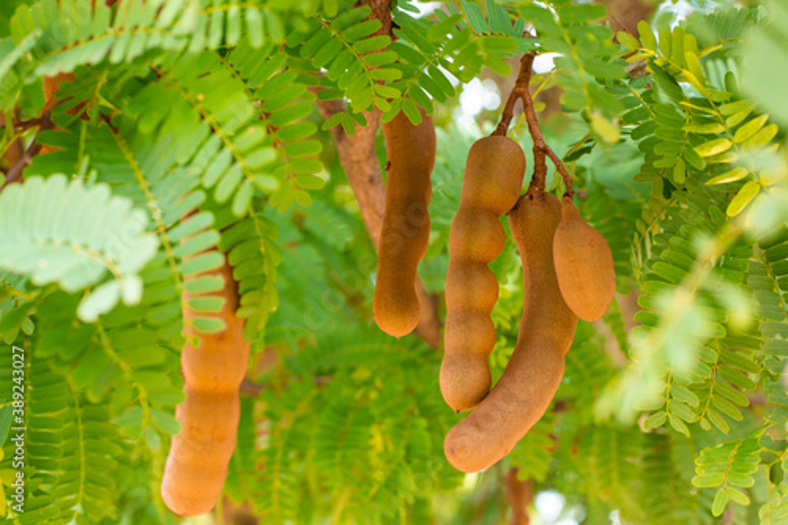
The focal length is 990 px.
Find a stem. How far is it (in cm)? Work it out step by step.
Position in the image: (533, 128)
Endpoints: (520, 60), (569, 199)
Span in the image = sqrt((569 - 520)^2 + (199 - 60)^2) = 147 px
True span: about 6.1 cm
Depth = focal length * true span / span in the image = 990 * 6.1 / 147 = 41.1 cm
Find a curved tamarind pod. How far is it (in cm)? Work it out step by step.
Position in the image: (528, 352)
Endpoints: (487, 465), (557, 201)
Span in the image = sqrt((557 - 487)^2 + (465 - 201)^2) = 273 px
True span: about 10.6 cm
Depth = focal length * true span / span in the image = 990 * 10.6 / 273 = 38.4 cm
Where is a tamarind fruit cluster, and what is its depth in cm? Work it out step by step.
Position in the image: (547, 300)
Endpoints: (487, 467), (522, 152)
Span in the image = sqrt((522 - 487)^2 + (467 - 152)^2) = 317 px
True span: about 12.5 cm
Depth = focal length * true span / span in the image = 990 * 12.5 / 317 = 39.0 cm
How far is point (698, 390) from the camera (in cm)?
41.7
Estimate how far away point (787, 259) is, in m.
0.407
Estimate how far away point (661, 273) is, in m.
0.409
